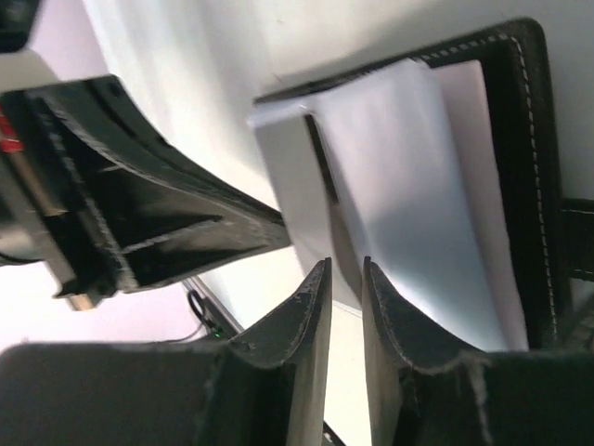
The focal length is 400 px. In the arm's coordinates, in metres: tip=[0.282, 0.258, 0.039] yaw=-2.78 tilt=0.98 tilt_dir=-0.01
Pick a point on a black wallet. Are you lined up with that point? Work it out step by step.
Black wallet: at (580, 239)
Spot straight below the gripper: (397, 244)
Gap right in the picture ≈ 0.064 m
Gap up in the picture ≈ 0.041 m
Picture right, in the arm's axes = (cos(yaw), sin(yaw)) = (cos(-2.78), sin(-2.78)) = (-0.935, -0.354)
Picture up, in the arm's axes = (-sin(yaw), cos(yaw)) = (0.354, -0.935)
Move = gap right × picture right + gap up × picture up = 0.064 × (-0.935, -0.354) + 0.041 × (0.354, -0.935) = (-0.045, -0.061) m
New position = tip + move = (0.282, 0.258) + (-0.045, -0.061) = (0.237, 0.197) m
Length of the move = √((-0.045)² + (-0.061)²) = 0.076 m
Lined up (within 0.02 m)? 0.076 ≥ 0.02, so no
